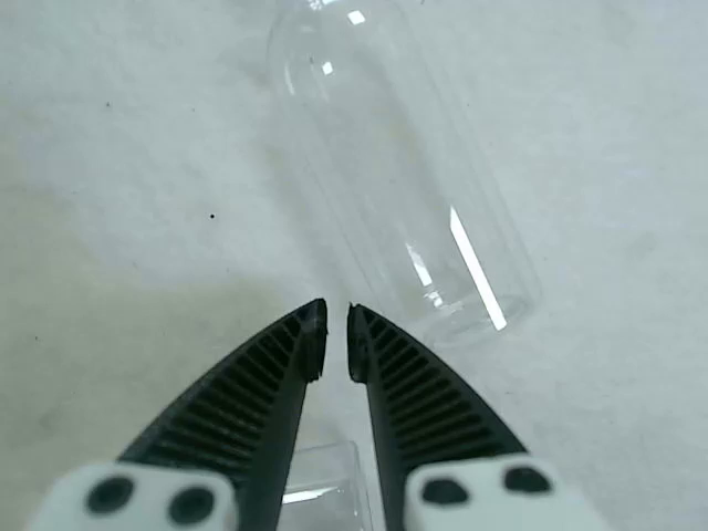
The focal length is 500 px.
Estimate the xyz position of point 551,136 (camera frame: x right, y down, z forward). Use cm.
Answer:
(5.9, -4.1, 15.8)

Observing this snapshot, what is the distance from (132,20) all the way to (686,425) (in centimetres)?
22.1

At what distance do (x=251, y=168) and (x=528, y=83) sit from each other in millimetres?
90

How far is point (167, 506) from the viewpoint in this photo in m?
0.07

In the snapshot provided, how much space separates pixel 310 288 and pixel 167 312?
0.04m

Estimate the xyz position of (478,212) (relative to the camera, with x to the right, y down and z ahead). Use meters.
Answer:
(0.036, -0.017, 0.157)

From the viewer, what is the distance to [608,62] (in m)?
0.16

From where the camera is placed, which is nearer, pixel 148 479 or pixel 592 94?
pixel 148 479

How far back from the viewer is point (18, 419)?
0.15m

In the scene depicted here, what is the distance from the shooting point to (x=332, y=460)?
6.42 inches

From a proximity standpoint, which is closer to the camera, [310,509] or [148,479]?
[148,479]

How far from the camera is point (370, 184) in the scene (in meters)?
0.15

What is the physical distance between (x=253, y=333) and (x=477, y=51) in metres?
0.11

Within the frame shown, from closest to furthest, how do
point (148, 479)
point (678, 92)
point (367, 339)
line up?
1. point (148, 479)
2. point (367, 339)
3. point (678, 92)

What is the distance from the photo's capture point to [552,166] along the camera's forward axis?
158mm

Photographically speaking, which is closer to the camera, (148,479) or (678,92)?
(148,479)

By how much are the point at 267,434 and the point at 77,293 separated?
0.09 metres

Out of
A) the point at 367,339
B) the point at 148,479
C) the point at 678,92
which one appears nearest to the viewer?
the point at 148,479

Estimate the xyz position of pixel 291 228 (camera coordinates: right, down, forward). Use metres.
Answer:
(-0.022, -0.012, 0.154)

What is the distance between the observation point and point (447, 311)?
0.16 m

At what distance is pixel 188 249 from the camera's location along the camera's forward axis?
5.98 inches

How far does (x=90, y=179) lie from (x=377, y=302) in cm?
9.4

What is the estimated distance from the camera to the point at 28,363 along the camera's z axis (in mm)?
151
